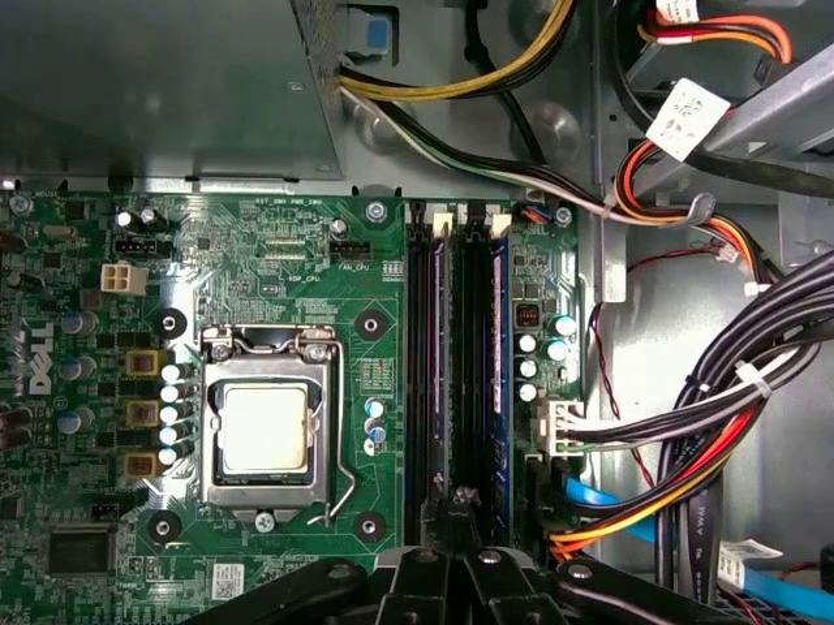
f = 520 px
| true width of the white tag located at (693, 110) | 13 mm. |
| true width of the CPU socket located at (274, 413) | 49 mm. |
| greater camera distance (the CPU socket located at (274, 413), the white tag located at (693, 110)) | The CPU socket. |
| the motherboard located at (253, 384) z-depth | 187 mm. |
